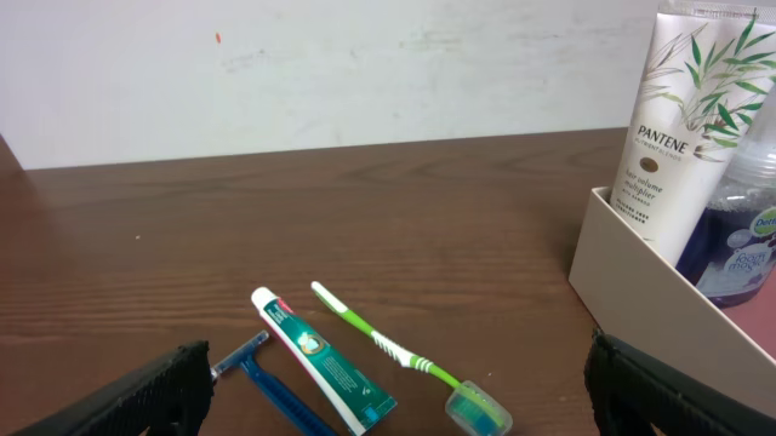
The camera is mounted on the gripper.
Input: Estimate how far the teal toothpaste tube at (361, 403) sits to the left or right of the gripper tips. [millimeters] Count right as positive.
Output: -17
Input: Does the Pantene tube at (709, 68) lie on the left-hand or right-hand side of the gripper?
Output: right
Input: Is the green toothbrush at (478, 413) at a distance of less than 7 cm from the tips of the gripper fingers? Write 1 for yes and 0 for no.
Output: 0
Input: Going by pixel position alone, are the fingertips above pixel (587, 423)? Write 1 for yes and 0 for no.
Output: 1
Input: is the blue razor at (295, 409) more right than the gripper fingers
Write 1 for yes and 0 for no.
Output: 0
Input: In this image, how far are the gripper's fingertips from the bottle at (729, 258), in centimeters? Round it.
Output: 29
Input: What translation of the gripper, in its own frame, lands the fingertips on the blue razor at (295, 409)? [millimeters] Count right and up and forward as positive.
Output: -60, -149, 101
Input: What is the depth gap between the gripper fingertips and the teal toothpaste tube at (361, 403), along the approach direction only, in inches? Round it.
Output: 4
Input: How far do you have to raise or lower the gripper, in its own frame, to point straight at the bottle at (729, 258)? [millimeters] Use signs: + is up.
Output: -70
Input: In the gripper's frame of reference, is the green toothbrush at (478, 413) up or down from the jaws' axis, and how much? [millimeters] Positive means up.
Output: -136
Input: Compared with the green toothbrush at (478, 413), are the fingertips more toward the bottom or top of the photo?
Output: top
